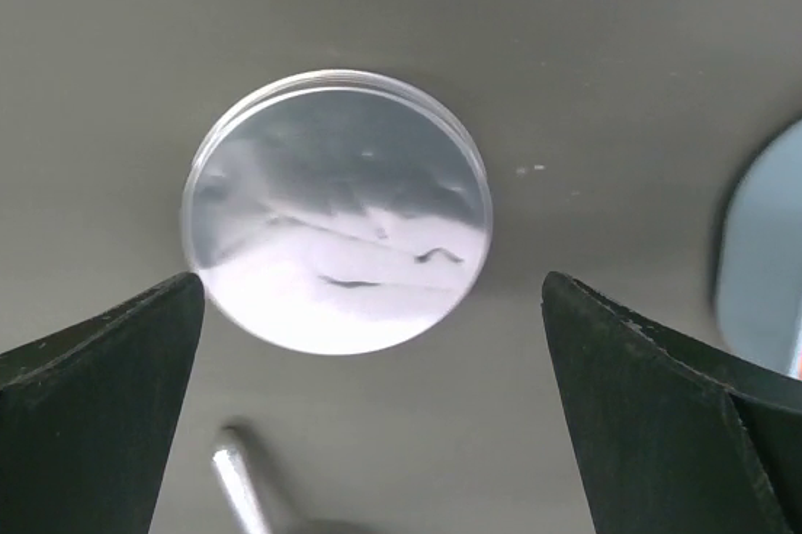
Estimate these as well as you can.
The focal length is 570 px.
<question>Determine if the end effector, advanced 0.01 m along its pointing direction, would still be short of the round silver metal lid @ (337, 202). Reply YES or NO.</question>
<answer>YES</answer>
